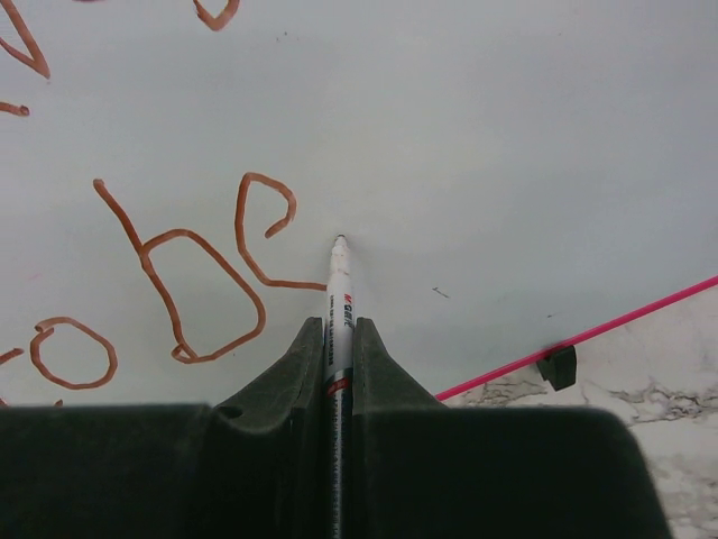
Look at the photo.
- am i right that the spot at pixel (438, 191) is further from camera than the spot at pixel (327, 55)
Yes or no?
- Yes.
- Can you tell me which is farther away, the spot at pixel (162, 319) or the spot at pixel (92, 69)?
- The spot at pixel (162, 319), by depth.
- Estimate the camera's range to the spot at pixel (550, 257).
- About 213 mm from the camera.
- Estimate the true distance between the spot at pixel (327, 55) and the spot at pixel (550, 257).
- That's roughly 138 mm.
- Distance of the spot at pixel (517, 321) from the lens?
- About 229 mm from the camera.
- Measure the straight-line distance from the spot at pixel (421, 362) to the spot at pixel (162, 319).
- Estimated: 128 mm.
